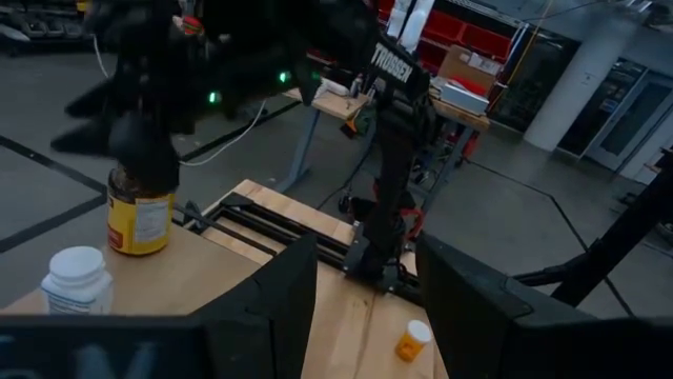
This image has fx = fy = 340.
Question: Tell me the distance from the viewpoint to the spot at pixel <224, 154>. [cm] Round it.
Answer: 276cm

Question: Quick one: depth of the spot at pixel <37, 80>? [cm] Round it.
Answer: 268cm

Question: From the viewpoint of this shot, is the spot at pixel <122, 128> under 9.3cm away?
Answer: No

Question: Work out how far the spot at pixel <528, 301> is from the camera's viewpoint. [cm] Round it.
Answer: 6cm

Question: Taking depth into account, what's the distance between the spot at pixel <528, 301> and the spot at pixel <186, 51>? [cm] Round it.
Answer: 27cm

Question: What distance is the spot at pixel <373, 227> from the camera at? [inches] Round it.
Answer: 28in

